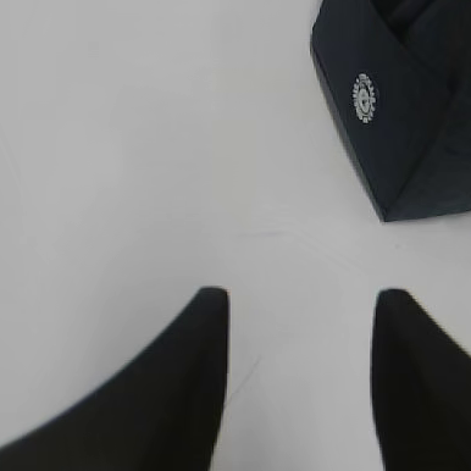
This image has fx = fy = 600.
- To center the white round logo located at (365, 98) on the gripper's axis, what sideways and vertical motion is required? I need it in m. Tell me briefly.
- It's 0.043 m right and 0.025 m down.
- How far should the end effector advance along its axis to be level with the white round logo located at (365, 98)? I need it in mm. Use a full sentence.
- The forward distance from the fingertips along the tool axis to the white round logo located at (365, 98) is 268 mm.
